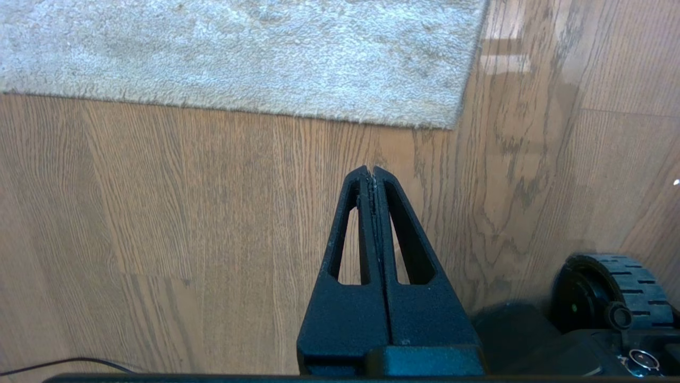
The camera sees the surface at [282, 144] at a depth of 46.0 centimetres.
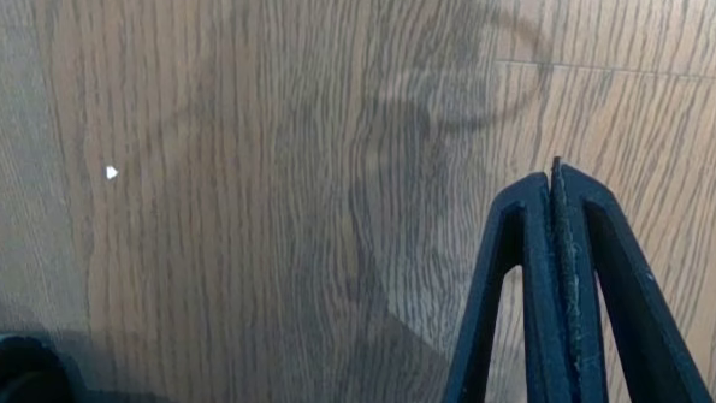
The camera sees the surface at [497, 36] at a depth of 41.1 centimetres.
